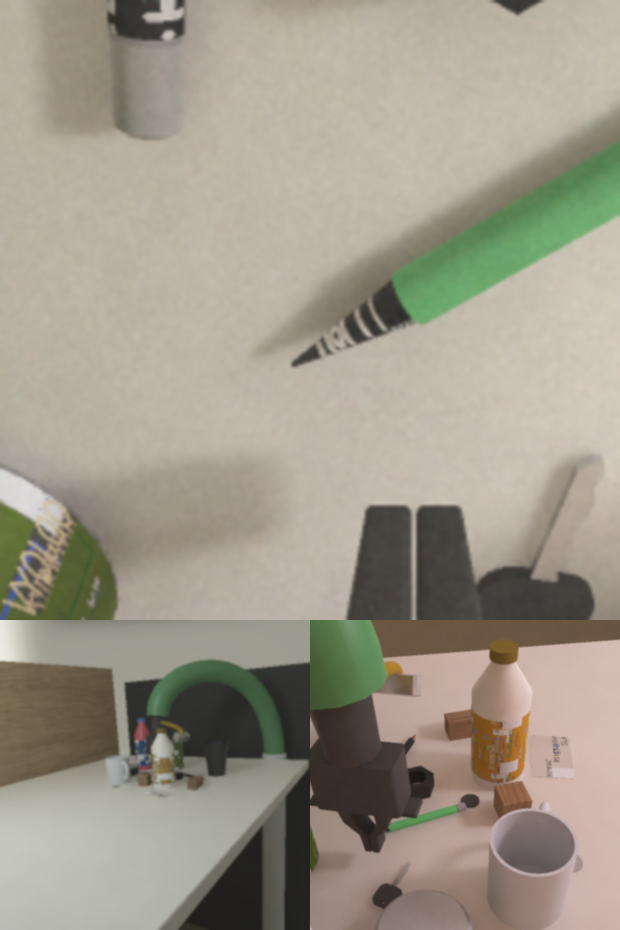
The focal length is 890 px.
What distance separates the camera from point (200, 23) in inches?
5.00

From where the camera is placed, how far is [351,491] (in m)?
0.175

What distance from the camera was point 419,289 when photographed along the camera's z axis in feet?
0.453

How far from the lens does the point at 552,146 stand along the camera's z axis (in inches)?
5.24

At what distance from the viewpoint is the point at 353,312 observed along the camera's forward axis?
14.6cm

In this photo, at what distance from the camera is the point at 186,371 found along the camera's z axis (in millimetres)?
161

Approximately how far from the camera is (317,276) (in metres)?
0.149

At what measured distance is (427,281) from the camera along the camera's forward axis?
13.8cm
